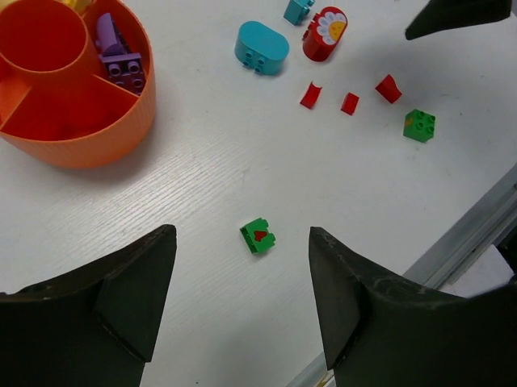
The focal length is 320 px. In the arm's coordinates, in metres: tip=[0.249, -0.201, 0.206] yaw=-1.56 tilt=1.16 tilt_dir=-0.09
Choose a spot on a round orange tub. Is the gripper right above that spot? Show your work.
Round orange tub: at (70, 118)
Where the gripper would land: (205, 259)
Offset right in the image: about -0.133 m
Offset up in the image: about 0.120 m
Image right, in the arm's axes = (cos(yaw), sin(yaw)) = (cos(-1.56), sin(-1.56)) = (0.011, -1.000)
Image up, in the arm's axes = (-sin(yaw), cos(yaw)) = (1.000, 0.011)
Move = offset right * image right + offset up * image up = -0.133 * (0.011, -1.000) + 0.120 * (1.000, 0.011) = (0.119, 0.134) m
Goal = tip + move = (0.249, -0.201) + (0.119, 0.134) = (0.368, -0.067) m
Length of the move = sqrt(0.119^2 + 0.134^2) = 0.179 m
Lined up (within 0.02 m)? 0.179 >= 0.02, so no
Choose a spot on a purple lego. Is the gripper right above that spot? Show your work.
Purple lego: at (124, 68)
Where the gripper would land: (205, 259)
Offset right in the image: about -0.084 m
Offset up in the image: about 0.156 m
Image right, in the arm's axes = (cos(yaw), sin(yaw)) = (cos(-1.56), sin(-1.56)) = (0.011, -1.000)
Image up, in the arm's axes = (-sin(yaw), cos(yaw)) = (1.000, 0.011)
Move = offset right * image right + offset up * image up = -0.084 * (0.011, -1.000) + 0.156 * (1.000, 0.011) = (0.155, 0.086) m
Goal = tip + move = (0.249, -0.201) + (0.155, 0.086) = (0.404, -0.115) m
Length of the move = sqrt(0.155^2 + 0.086^2) = 0.177 m
Lined up (within 0.02 m)? 0.177 >= 0.02, so no
